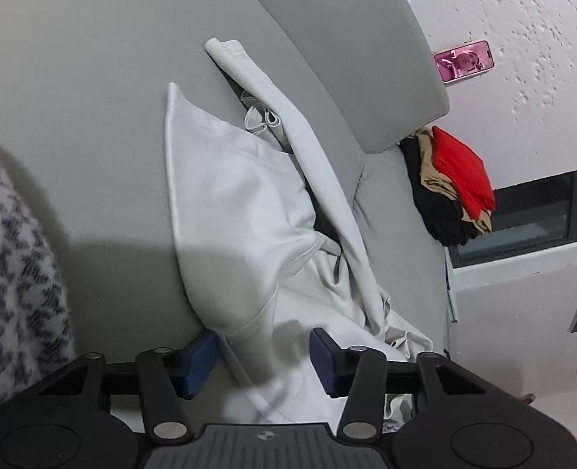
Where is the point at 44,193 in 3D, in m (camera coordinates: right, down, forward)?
(-0.119, -0.023, 0.127)

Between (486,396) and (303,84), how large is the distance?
0.499m

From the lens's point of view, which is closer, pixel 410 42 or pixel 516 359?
pixel 410 42

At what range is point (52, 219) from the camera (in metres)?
0.129

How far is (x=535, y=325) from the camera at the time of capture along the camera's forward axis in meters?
1.332

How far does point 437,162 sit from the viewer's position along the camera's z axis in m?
0.628

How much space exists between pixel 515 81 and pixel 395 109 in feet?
1.230

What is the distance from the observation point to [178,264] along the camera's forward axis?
0.185 m

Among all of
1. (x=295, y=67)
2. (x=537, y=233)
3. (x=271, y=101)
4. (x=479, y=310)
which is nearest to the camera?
(x=271, y=101)

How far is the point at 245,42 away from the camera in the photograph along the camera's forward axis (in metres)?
0.359

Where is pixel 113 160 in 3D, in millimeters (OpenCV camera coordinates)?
(-102, -45, 169)

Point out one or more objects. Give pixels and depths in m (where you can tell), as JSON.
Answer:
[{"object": "pink phone", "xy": [464, 61], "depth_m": 0.601}, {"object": "grey sofa", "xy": [60, 96], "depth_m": 0.143}, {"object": "pale hoodie", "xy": [239, 231]}]

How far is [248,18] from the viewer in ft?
1.272

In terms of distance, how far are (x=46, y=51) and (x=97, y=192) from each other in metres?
0.105

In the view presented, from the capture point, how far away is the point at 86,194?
15.0cm

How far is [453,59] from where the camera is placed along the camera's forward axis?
606 millimetres

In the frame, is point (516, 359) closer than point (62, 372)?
No

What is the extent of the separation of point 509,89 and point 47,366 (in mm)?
938
